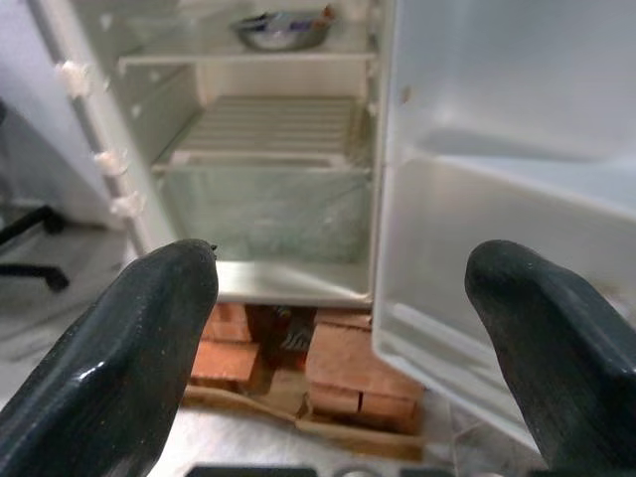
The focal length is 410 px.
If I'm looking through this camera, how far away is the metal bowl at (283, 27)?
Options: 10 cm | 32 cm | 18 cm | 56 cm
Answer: 56 cm
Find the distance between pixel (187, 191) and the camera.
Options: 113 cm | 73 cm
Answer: 73 cm
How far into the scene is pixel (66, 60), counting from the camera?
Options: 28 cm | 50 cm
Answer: 50 cm
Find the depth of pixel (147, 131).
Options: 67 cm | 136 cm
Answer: 67 cm
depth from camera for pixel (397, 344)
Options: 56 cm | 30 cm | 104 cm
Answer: 56 cm
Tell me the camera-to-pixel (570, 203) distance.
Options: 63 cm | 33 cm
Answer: 33 cm
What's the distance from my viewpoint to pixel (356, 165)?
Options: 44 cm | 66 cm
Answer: 66 cm
